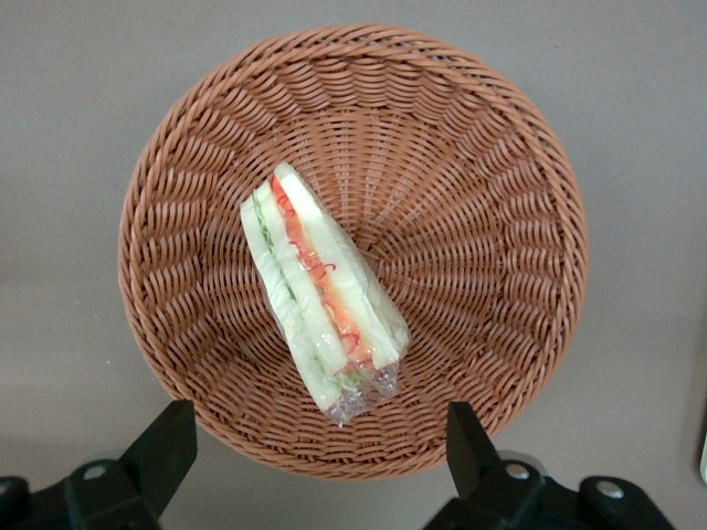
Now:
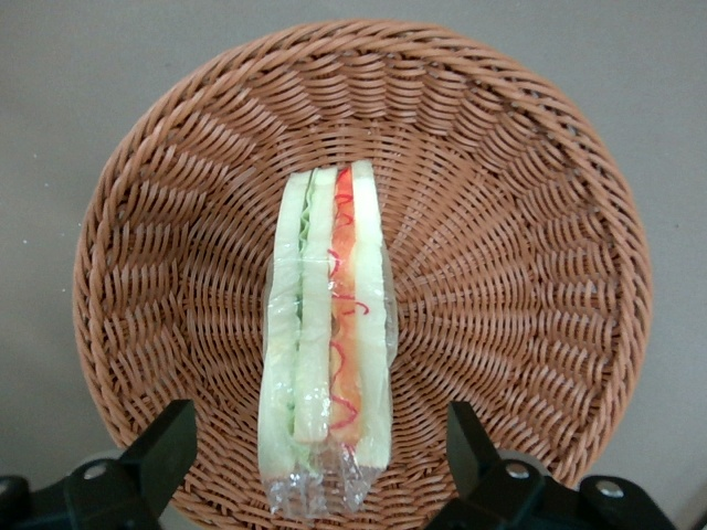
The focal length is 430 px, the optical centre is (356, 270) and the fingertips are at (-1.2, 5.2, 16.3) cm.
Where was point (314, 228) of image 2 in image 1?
[272, 232]
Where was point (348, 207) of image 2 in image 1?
[287, 203]
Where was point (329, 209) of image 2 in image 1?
[276, 213]
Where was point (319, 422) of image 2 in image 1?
[334, 355]
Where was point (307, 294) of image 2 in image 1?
[290, 279]
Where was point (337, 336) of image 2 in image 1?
[324, 296]
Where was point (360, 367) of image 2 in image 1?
[346, 305]
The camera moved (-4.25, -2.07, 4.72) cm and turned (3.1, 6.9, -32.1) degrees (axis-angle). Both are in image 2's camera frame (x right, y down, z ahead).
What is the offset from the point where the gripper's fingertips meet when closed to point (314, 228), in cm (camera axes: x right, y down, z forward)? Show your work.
Same point in image 1: (272, 232)
Lens distortion: small
With the camera's turn undone = (272, 232) rotated by (-3.1, -6.9, 32.1) degrees = (248, 200)
Shift in x = 248 − 314 = -66 px
Pixels from centre = 248 − 356 = -108 px
Depth = (focal length × move right − pixels from centre × move ahead) ÷ shift = (430 × (-4.25) − (-108) × 4.72) ÷ (-66) = (-1827.5 − (-509.76)) ÷ (-66) = -1317.74 ÷ (-66) = 20.0 cm
Right of the camera = (x − centre x) × depth ÷ focal length = (314 − 356) × 20.0 ÷ 430 = -2.0 cm
Down from the camera = (y − centre y) × depth ÷ focal length = (228 − 270) × 20.0 ÷ 430 = -2.0 cm
From the fingertips = (right, down, depth) − fingertips = (-2.0, -2.0, 20.0) − (-1.2, 5.2, 16.3) = (-0.8, -7.2, 3.7) cm
If I closed now, would that point be between the fingertips? no
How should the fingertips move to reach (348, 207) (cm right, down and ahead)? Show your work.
Same point in image 1: (287, 203)
Lens distortion: small
With the camera's turn undone = (287, 203) rotated by (-3.1, -6.9, 32.1) degrees = (277, 183)
Shift in x = 277 − 348 = -71 px
Pixels from centre = 277 − 356 = -79 px
Depth = (focal length × move right − pixels from centre × move ahead) ÷ shift = (430 × (-4.25) − (-79) × 4.72) ÷ (-71) = (-1827.5 − (-372.88)) ÷ (-71) = -1454.62 ÷ (-71) = 20.5 cm
Right of the camera = (x − centre x) × depth ÷ focal length = (348 − 356) × 20.5 ÷ 430 = -0.4 cm
Down from the camera = (y − centre y) × depth ÷ focal length = (207 − 270) × 20.5 ÷ 430 = -3.0 cm
From the fingertips = (right, down, depth) − fingertips = (-0.4, -3.0, 20.5) − (-1.2, 5.2, 16.3) = (0.8, -8.2, 4.2) cm
If I closed now, would that point be between the fingertips? no
